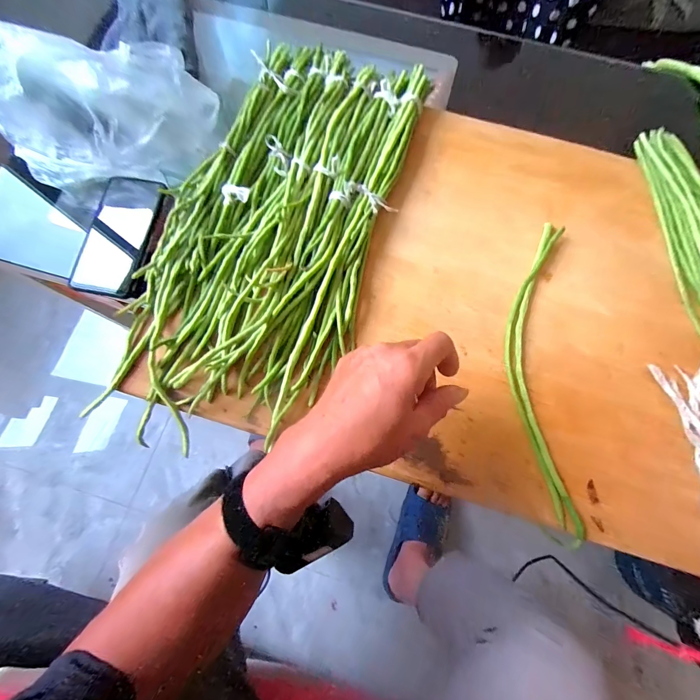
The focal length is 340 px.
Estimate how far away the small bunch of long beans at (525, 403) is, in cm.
39.3
